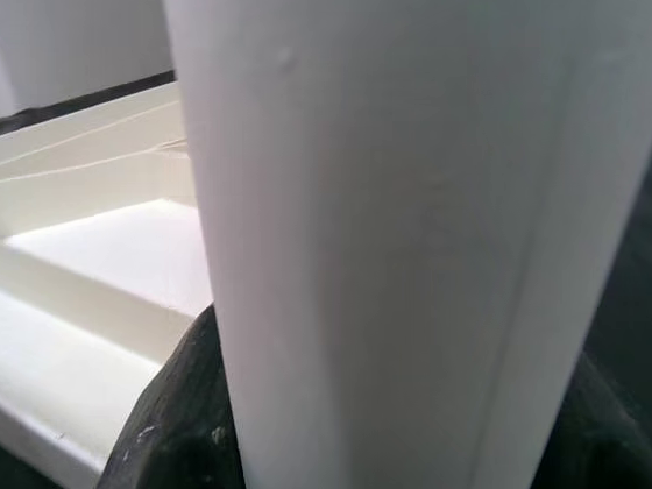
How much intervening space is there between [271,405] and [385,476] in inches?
0.62

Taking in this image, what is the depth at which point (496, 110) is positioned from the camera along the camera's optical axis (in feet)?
0.14

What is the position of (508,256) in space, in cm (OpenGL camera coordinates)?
(2.0, -0.1, -5.1)

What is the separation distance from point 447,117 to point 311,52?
13 mm

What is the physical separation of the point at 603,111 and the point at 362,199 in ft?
0.08

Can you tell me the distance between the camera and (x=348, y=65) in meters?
0.04

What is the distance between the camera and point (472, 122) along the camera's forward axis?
1.71 inches

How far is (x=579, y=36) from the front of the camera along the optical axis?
41 mm

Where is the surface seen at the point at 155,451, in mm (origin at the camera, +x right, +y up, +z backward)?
(-20, -24, -54)

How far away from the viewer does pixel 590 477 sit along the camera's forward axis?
0.06 m

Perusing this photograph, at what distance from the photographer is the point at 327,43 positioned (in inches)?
1.60

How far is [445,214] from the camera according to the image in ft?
0.16

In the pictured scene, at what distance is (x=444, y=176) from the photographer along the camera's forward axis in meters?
0.05

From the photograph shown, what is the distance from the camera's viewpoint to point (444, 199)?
47mm

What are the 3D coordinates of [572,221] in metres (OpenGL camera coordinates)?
(0.027, 0.002, -0.052)
